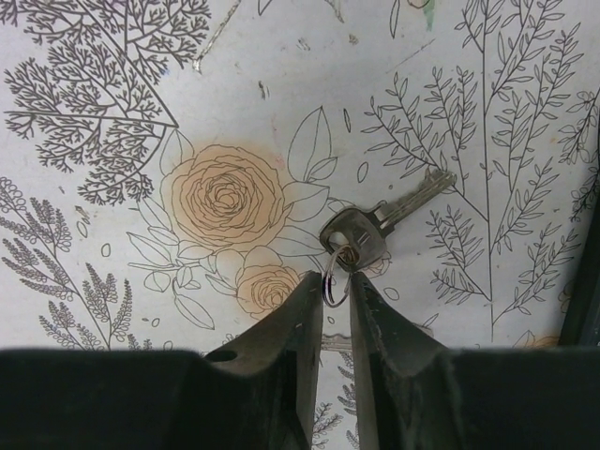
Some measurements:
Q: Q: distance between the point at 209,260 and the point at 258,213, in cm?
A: 2.6 cm
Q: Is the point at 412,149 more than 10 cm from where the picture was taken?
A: yes
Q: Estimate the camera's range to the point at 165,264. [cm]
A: 15.2 cm
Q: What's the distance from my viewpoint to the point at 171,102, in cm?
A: 12.7 cm
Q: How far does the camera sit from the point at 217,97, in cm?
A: 12.7 cm
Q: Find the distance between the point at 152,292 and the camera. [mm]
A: 156 mm
